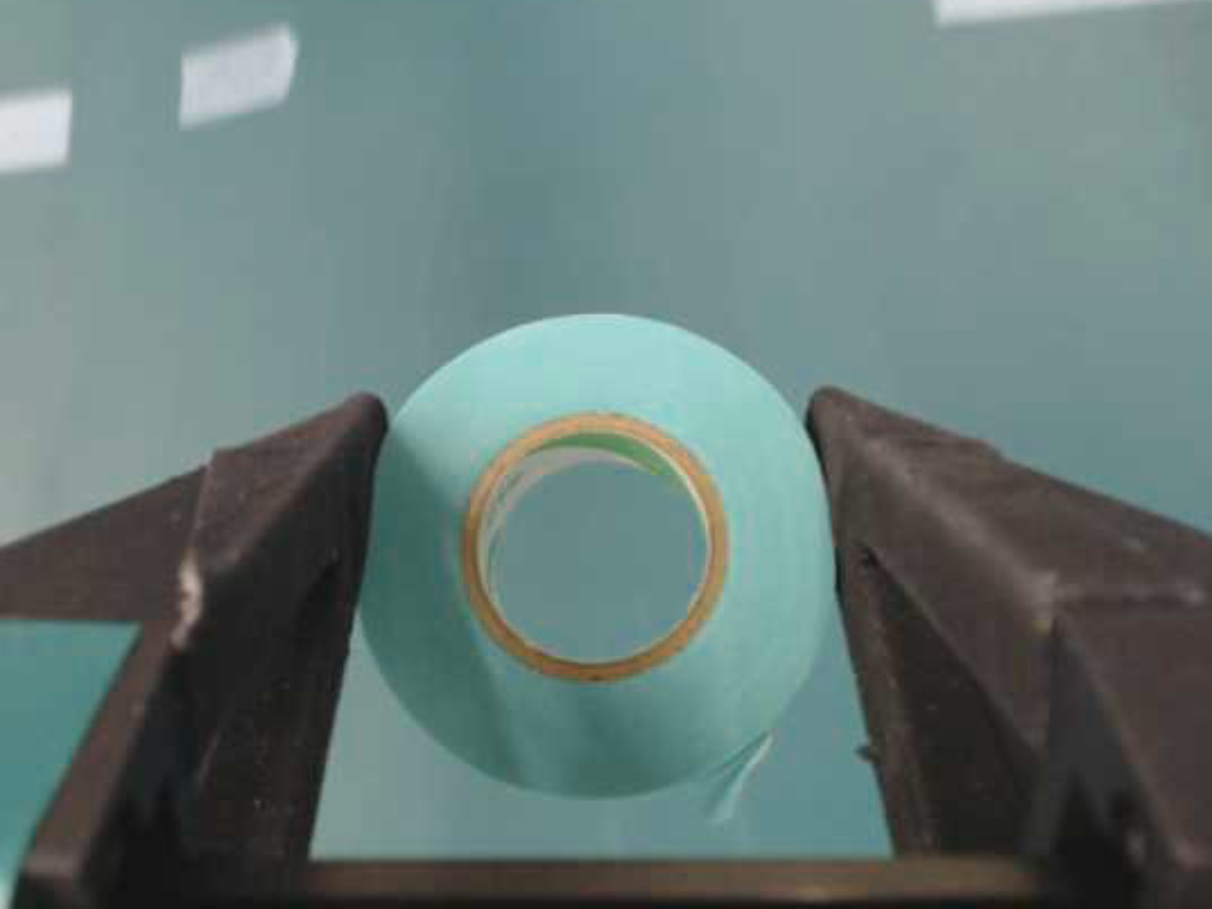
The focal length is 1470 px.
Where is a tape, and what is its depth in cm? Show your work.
Pixel: (557, 394)
Endpoints: (568, 795), (631, 317)
Span in pixels = √((631 - 568)² + (795 - 317)²) = 482 px
True span ≈ 5.1 cm
Distance from the camera = focal length × true span / span in pixels = 1470 × 5.1 / 482 = 15.6 cm
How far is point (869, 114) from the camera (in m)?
0.307
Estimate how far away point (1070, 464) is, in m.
0.275
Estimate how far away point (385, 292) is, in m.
0.303
